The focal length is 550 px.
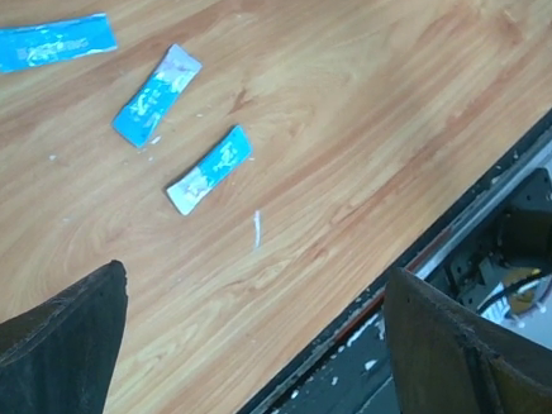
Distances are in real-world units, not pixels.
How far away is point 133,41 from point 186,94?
5.1 centimetres

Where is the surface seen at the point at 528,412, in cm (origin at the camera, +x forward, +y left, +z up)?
(7.2, -3.3, -2.7)

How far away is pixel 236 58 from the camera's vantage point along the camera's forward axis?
1.339ft

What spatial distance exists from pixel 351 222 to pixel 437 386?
0.380 metres

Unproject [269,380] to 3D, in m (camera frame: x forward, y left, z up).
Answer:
(0.442, 0.006, -0.140)

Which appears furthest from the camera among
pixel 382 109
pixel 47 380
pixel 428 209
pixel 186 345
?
pixel 428 209

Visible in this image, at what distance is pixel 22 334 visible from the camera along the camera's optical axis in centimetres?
9.2

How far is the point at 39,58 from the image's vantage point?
1.070 feet

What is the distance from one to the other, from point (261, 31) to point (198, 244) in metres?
0.170

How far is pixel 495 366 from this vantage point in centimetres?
8.3

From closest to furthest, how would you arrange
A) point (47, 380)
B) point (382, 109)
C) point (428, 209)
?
point (47, 380), point (382, 109), point (428, 209)

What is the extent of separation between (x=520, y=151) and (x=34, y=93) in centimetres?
53.1

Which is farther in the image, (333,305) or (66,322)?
(333,305)

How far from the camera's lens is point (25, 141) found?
0.327m

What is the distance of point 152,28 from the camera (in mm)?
370

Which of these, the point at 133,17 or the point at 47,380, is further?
the point at 133,17

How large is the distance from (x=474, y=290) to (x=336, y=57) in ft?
0.955

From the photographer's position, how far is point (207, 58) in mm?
395

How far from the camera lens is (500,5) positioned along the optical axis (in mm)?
591

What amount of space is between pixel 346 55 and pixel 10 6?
26.5 centimetres

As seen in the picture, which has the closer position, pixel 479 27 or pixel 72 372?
pixel 72 372

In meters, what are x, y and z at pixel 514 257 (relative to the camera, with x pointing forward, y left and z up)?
(0.586, -0.252, -0.054)

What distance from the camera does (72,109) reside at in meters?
0.342
